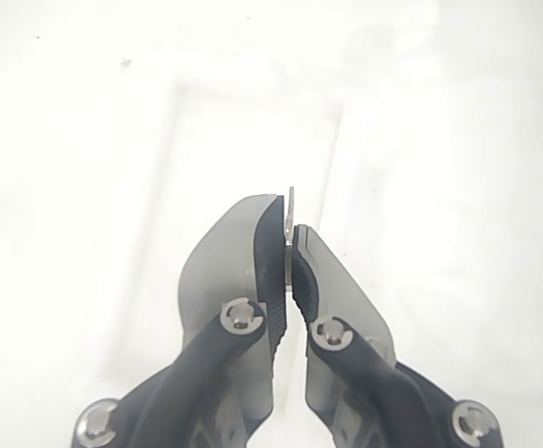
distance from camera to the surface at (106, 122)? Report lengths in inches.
12.3 inches
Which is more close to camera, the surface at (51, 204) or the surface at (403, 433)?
the surface at (403, 433)
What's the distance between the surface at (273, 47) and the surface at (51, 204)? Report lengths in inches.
8.5 inches
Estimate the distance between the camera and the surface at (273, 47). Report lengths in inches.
12.4 inches
